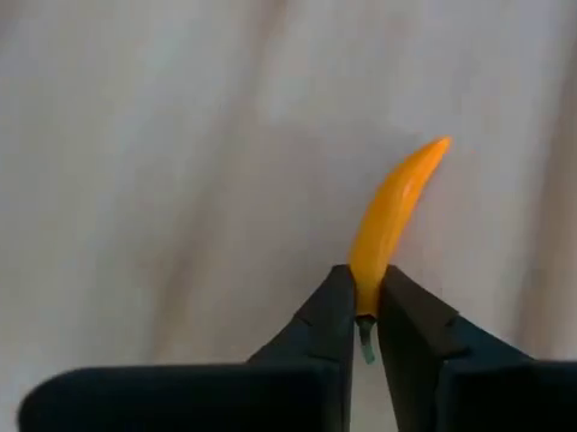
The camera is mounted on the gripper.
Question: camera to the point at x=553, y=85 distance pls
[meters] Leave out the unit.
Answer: 0.116

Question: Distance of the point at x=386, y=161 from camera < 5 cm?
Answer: No

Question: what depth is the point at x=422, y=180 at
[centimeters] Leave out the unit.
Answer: 11.0

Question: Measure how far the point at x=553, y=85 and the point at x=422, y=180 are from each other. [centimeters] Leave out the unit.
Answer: 5.6

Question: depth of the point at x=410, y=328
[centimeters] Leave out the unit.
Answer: 7.2

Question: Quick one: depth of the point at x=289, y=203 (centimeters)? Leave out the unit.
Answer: 12.0

